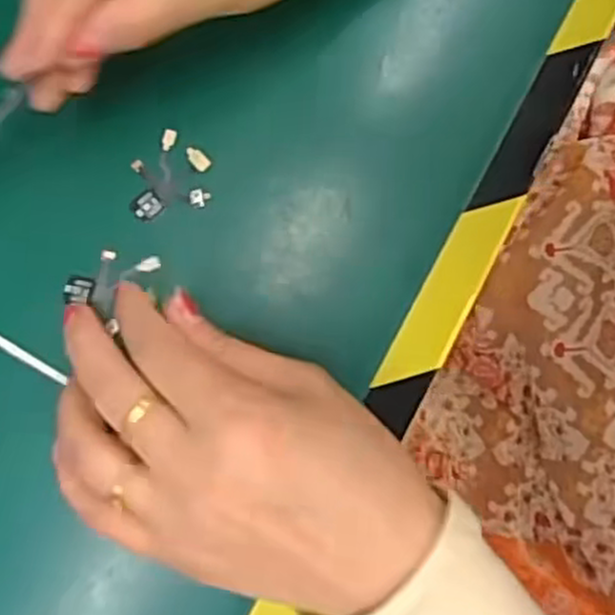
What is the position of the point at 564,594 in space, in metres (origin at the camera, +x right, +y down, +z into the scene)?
(0.139, 0.155, 0.460)

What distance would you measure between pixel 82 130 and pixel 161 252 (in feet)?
0.199

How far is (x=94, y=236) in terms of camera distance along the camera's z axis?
0.951 feet

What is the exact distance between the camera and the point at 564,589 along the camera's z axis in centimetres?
45.9

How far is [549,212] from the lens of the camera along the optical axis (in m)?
0.423

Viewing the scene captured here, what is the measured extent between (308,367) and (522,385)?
224 mm

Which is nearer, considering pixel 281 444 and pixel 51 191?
pixel 281 444

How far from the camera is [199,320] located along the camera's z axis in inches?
10.12

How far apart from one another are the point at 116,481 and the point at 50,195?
0.119 m

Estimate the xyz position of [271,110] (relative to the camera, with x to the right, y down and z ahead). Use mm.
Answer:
(-14, -80, 298)

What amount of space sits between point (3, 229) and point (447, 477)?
0.297m

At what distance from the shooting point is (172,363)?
0.781 feet

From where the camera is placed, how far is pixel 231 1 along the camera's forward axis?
0.820 feet

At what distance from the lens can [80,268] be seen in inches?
11.36

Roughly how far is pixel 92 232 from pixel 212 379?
94 millimetres

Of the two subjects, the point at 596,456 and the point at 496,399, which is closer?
the point at 596,456

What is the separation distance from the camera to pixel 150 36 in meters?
0.246

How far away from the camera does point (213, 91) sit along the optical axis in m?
0.296

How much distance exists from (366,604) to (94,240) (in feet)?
0.520

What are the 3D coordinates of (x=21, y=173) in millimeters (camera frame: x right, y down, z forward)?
(-115, -54, 290)

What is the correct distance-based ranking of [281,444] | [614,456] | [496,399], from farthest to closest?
1. [496,399]
2. [614,456]
3. [281,444]

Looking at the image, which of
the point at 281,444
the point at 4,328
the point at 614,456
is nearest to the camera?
the point at 281,444
